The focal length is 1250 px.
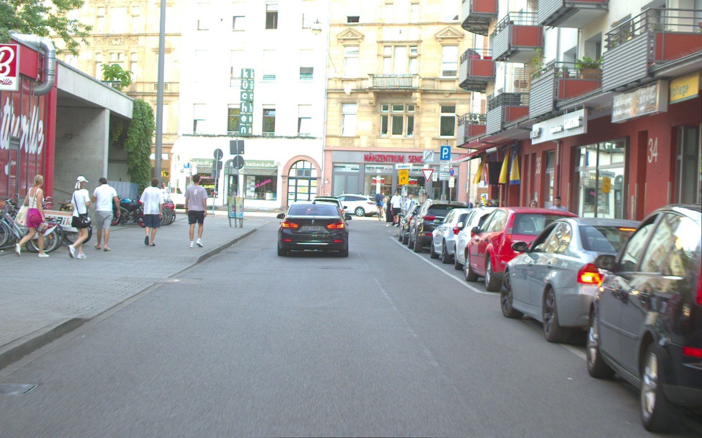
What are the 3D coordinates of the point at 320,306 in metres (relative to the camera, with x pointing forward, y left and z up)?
(17.13, 0.38, -1.25)

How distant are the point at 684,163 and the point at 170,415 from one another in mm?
20964

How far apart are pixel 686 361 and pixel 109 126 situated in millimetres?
38846

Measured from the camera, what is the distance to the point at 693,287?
8.09 m

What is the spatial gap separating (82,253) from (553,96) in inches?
583

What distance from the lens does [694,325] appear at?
7.95m

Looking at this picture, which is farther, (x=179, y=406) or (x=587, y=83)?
(x=587, y=83)

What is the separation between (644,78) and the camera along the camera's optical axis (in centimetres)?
2516

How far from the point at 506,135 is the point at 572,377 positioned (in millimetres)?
38109

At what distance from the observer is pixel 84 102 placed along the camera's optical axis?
4499cm

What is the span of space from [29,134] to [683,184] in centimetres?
1644

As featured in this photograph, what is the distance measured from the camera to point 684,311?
26.6 ft

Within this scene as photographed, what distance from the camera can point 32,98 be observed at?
32.6 meters

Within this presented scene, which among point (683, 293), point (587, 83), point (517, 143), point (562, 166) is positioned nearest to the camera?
point (683, 293)

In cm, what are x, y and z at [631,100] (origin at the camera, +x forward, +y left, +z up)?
(2718, -614, 245)

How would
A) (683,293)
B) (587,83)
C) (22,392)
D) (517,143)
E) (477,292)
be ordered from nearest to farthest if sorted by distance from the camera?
(683,293) < (22,392) < (477,292) < (587,83) < (517,143)

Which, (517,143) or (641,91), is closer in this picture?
(641,91)

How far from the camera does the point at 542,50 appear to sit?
4417cm

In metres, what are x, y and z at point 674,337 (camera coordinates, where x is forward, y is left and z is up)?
(8.12, -2.11, -0.79)

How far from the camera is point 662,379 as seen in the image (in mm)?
8347

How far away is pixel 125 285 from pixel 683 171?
13583mm

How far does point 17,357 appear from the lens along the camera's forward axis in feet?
36.5

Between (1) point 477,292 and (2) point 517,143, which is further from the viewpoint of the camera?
(2) point 517,143
